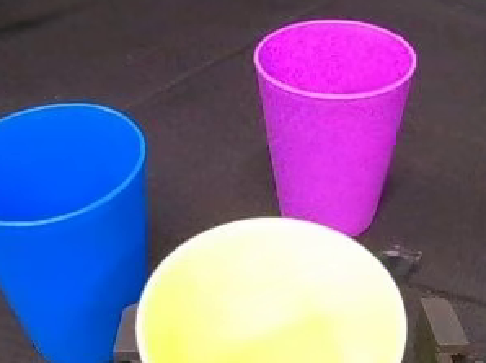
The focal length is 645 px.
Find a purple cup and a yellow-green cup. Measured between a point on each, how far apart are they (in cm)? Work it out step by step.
Purple cup: pixel (334, 123), depth ≈ 23.6 cm
Yellow-green cup: pixel (273, 339), depth ≈ 19.1 cm
Gap in the image plane ≈ 7.0 cm
Depth gap = 23.6 − 19.1 = 4.5 cm
Distance = √(gap in the image plane² + depth gap²) = √(7.0² + 4.5²) = 8.3 cm
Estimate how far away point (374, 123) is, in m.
0.240
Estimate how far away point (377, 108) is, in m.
0.235
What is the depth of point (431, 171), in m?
0.321
